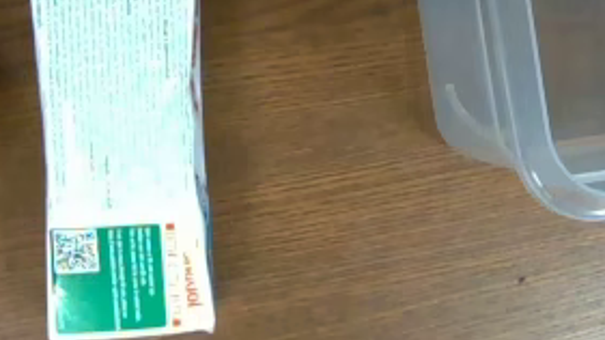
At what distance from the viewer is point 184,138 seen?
0.719 ft

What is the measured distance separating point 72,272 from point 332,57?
0.375 ft

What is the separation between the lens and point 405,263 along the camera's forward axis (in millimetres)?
262

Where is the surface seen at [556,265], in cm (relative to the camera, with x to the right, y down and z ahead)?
(9.9, 3.7, 26.9)

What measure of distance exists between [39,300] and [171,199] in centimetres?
6.6

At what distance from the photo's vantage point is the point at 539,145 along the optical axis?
0.154 metres

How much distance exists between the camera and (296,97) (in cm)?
25.3

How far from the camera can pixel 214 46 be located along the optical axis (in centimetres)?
24.9

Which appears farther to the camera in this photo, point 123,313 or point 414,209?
point 414,209

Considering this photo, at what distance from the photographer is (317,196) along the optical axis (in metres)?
0.256

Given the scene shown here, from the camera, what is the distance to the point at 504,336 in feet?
0.879

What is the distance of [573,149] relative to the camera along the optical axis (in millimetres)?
267

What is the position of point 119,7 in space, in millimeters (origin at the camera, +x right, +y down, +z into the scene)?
(-56, -50, 214)

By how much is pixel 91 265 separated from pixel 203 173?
44 mm

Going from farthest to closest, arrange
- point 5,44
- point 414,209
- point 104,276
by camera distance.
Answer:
point 414,209
point 5,44
point 104,276

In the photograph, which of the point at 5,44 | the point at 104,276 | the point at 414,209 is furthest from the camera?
the point at 414,209

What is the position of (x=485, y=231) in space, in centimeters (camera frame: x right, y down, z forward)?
(7.0, 2.3, 26.5)

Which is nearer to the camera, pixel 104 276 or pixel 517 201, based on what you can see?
pixel 104 276

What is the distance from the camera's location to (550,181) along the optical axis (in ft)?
0.503

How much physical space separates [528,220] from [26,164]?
0.183 metres

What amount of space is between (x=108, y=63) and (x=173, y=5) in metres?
0.027

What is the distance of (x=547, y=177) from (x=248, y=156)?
0.124 metres
